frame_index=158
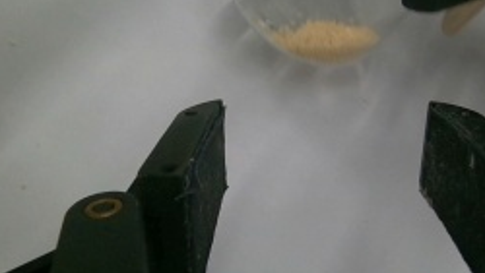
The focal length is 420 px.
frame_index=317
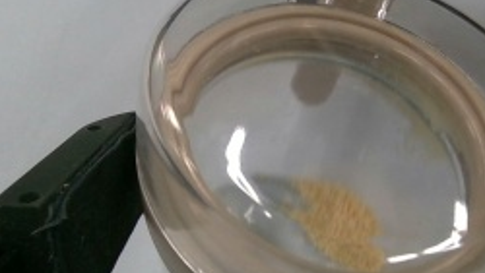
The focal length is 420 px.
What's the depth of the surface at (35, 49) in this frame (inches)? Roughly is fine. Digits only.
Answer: 8
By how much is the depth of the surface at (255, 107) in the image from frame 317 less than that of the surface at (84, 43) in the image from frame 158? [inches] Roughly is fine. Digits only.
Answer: 4
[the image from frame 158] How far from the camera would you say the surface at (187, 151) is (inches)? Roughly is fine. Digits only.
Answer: 3
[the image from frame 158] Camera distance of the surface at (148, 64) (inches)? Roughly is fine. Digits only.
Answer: 8
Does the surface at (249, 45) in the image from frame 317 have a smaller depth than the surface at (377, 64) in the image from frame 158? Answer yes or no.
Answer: yes
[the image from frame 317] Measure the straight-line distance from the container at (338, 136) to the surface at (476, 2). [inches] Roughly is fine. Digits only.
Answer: 9
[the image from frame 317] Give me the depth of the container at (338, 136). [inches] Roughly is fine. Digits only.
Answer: 4
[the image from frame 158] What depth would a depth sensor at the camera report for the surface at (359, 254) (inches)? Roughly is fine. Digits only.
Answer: 7
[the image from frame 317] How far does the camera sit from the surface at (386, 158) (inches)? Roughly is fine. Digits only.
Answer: 4
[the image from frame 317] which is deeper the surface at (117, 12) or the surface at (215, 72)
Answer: surface at (117, 12)
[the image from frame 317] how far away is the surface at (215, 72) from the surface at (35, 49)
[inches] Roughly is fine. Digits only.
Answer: 6
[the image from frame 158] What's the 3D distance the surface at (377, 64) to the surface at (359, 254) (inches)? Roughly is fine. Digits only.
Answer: 4
